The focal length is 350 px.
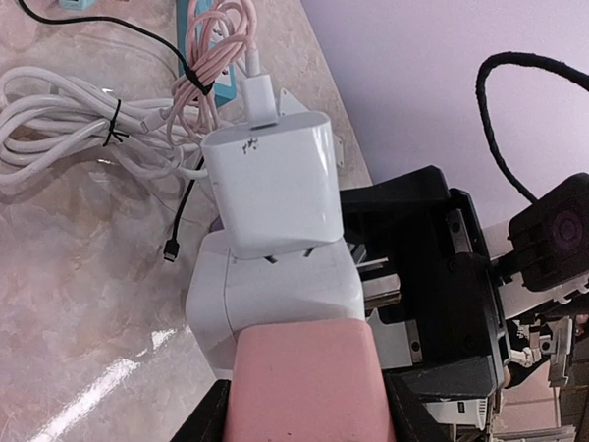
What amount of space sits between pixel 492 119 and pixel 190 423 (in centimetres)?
71.5

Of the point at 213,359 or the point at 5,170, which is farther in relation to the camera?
the point at 5,170

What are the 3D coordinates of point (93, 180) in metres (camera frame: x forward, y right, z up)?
(0.224, -0.147, 0.030)

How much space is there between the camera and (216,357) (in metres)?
0.11

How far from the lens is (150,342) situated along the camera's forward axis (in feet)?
0.78

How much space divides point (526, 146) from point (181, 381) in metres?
0.71

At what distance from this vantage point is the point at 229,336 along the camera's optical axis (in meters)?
0.11

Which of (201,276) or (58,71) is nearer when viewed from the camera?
(201,276)

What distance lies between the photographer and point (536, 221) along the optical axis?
11.7 centimetres

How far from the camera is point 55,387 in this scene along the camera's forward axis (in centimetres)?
16.8

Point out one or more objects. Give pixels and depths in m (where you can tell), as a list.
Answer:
- pink plug [305, 387]: 0.076 m
- white charger [271, 186]: 0.106 m
- pink cable [217, 43]
- white socket cube [281, 299]: 0.104 m
- white cable coil [55, 132]

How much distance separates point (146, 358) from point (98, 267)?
7.7 cm

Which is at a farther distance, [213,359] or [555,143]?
[555,143]

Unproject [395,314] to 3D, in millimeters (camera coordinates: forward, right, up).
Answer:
(185, 56, -53)

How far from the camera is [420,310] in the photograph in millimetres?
171

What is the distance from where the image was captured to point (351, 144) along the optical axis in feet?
2.14

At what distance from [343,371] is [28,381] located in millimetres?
201

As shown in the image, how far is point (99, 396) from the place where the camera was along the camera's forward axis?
192mm
